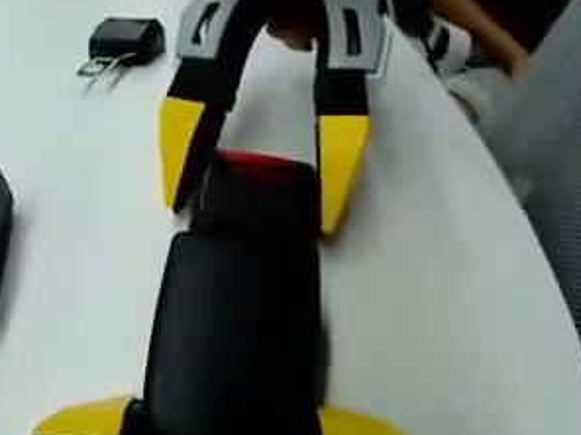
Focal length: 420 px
What is the range offset of pixel (269,134) behind pixel (250,339)?
1. 18 cm 2. 12 cm 3. 8 cm
=> 2.
Next: depth of pixel (297,69) minus depth of pixel (240,298).
1. 18 cm 2. 26 cm
=> 1.
depth of pixel (69,98)
1. 86 cm 2. 45 cm 3. 12 cm 4. 23 cm
=> 4.
